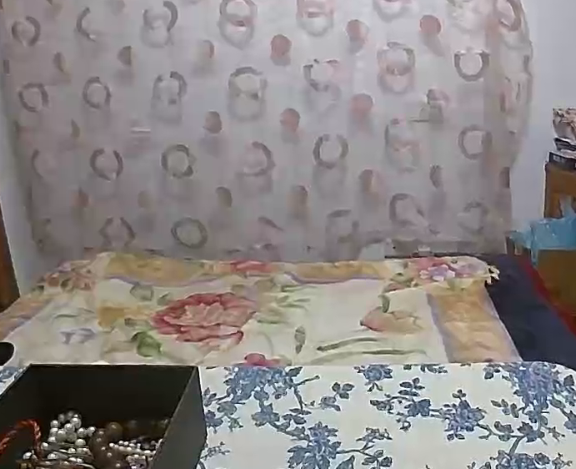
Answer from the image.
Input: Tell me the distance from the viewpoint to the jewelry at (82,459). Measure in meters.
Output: 0.3
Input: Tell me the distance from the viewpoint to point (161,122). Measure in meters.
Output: 2.1
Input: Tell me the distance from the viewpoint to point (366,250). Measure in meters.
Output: 2.3
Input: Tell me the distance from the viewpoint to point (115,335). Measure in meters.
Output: 1.1
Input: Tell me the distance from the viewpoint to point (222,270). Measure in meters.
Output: 1.5
